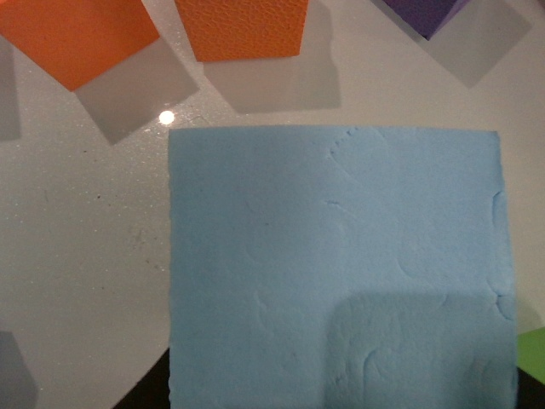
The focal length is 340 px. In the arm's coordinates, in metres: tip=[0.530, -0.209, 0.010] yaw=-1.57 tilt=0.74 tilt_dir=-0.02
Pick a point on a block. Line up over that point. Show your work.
Block: at (78, 38)
Going straight down, the gripper lands at: (302, 280)
Offset right in the image ≈ -0.105 m
Offset up in the image ≈ 0.114 m
Image right, in the arm's axes = (cos(yaw), sin(yaw)) = (cos(-1.57), sin(-1.57)) = (0.001, -1.000)
Image up, in the arm's axes = (-sin(yaw), cos(yaw)) = (1.000, 0.001)
Move = offset right · image right + offset up · image up = -0.105 · (0.001, -1.000) + 0.114 · (1.000, 0.001) = (0.114, 0.105) m
Target = tip + move = (0.530, -0.209) + (0.114, 0.105) = (0.644, -0.104) m
Length of the move = √(0.114² + 0.105²) = 0.155 m
Lined up to begin with (within 0.02 m)? 0.155 ≥ 0.02, so no
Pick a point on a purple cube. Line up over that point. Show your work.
Purple cube: at (427, 16)
Going straight down, the gripper lands at: (302, 280)
Offset right in the image ≈ 0.079 m
Offset up in the image ≈ 0.151 m
Image right, in the arm's axes = (cos(yaw), sin(yaw)) = (cos(-1.57), sin(-1.57)) = (0.001, -1.000)
Image up, in the arm's axes = (-sin(yaw), cos(yaw)) = (1.000, 0.001)
Move = offset right · image right + offset up · image up = 0.079 · (0.001, -1.000) + 0.151 · (1.000, 0.001) = (0.151, -0.079) m
Target = tip + move = (0.530, -0.209) + (0.151, -0.079) = (0.681, -0.288) m
Length of the move = √(0.151² + (-0.079)²) = 0.170 m
Lined up to begin with (within 0.02 m)? 0.170 ≥ 0.02, so no
